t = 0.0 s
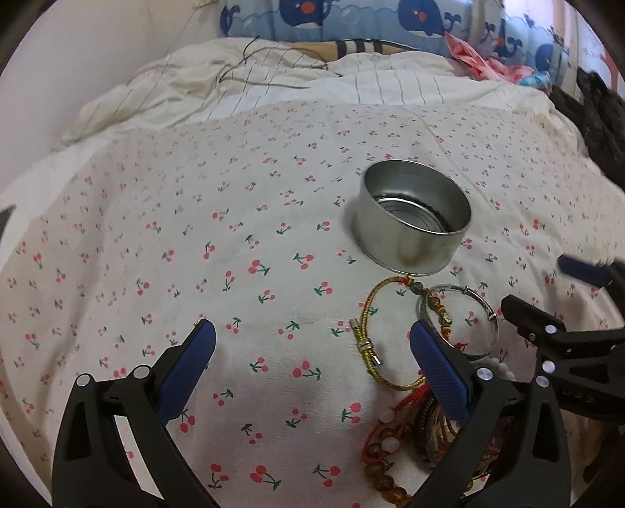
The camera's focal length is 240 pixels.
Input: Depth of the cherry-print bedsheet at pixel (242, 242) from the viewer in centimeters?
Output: approximately 20.6 centimeters
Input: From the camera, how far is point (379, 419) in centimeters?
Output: approximately 11.5 centimeters
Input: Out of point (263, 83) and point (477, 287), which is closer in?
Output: point (477, 287)
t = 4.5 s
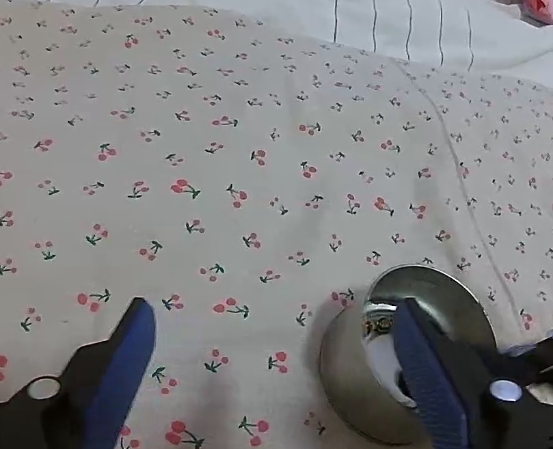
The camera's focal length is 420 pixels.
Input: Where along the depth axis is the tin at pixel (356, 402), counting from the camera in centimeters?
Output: approximately 20.6 centimeters
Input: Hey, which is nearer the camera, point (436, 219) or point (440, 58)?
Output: point (436, 219)
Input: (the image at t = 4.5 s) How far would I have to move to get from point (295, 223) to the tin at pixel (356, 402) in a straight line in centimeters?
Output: approximately 12.9 centimeters
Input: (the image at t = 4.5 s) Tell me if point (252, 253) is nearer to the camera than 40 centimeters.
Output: yes
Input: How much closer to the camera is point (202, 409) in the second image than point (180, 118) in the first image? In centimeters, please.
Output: 28.7 centimeters
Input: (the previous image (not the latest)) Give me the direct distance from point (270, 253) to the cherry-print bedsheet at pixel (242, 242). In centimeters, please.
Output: approximately 3.0 centimeters
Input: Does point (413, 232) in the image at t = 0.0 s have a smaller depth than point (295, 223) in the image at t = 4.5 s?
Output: yes
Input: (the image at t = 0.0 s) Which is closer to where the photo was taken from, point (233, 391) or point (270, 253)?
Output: point (233, 391)
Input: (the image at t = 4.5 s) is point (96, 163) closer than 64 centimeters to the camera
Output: yes
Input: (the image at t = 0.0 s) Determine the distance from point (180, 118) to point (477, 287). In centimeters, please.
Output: approximately 68.5 centimeters
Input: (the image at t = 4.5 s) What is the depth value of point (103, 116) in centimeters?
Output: approximately 29.2 centimeters
